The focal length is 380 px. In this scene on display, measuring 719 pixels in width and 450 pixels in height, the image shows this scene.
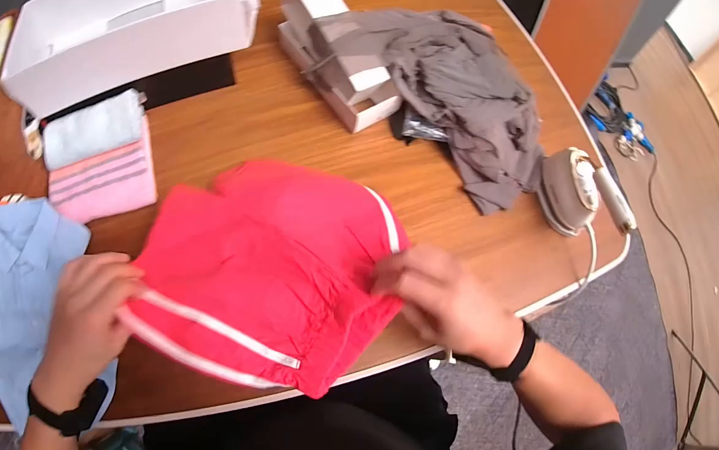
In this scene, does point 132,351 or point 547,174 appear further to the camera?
point 547,174

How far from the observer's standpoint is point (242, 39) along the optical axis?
477mm

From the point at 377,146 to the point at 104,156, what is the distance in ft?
1.372

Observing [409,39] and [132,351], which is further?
[409,39]

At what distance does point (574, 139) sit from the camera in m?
0.678

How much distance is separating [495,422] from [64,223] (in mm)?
1321

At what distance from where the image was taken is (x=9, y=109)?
1.149 feet

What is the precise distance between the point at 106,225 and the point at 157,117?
0.203 m

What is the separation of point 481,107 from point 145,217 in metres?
0.524

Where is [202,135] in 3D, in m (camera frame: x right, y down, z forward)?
(-0.237, -0.139, 0.531)

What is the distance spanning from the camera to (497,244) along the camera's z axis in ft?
1.826

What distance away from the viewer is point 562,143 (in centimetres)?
68.4

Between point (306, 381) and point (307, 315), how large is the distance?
6.6cm

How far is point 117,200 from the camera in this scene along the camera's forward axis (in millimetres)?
463

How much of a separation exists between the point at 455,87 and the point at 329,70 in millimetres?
191

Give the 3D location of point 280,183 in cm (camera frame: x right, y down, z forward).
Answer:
(-10.4, -5.5, 48.7)

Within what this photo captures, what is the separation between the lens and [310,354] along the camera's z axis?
34.8 centimetres

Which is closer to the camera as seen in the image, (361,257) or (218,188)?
(361,257)

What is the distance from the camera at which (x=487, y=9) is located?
0.728 m

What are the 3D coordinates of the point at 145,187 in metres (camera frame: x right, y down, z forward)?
(-0.306, -0.055, 0.480)

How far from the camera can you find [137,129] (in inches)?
19.03
